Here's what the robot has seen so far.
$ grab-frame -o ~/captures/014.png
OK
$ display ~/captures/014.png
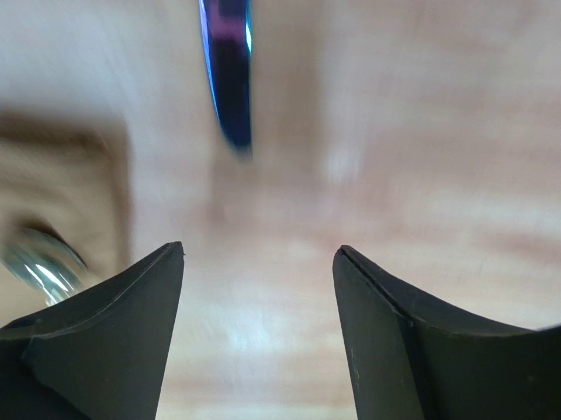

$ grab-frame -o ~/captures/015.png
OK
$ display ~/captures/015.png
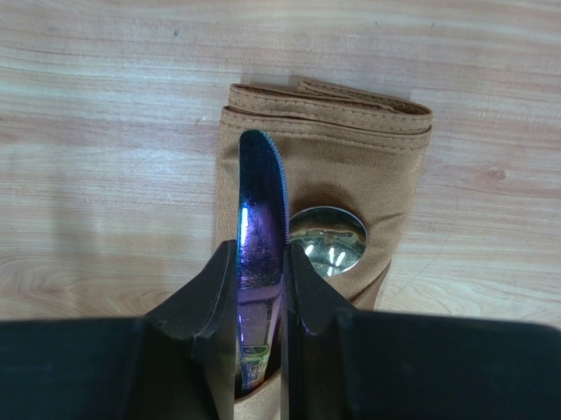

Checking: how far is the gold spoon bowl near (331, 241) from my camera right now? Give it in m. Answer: 0.187 m
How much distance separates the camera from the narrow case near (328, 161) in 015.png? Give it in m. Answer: 0.178 m
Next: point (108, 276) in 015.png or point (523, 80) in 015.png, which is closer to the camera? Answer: point (523, 80) in 015.png
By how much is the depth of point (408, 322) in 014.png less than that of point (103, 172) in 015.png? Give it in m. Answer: 0.105 m
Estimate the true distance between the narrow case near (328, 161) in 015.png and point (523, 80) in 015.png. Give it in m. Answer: 0.093 m
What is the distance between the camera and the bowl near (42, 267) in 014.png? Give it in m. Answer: 0.187 m
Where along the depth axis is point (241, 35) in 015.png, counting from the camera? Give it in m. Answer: 0.160 m
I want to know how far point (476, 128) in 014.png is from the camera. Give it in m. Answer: 0.187 m
